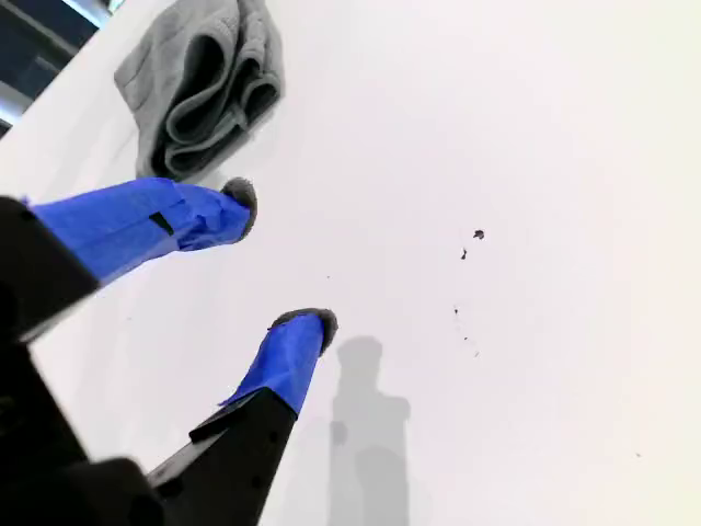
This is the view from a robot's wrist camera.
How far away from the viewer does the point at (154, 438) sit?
197 millimetres
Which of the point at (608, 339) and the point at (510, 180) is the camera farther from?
The point at (510, 180)
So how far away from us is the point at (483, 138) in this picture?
151 millimetres
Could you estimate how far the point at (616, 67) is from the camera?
134 millimetres
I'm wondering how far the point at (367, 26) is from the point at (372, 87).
28 millimetres
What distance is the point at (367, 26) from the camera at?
190 millimetres
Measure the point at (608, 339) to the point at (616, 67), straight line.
73 millimetres
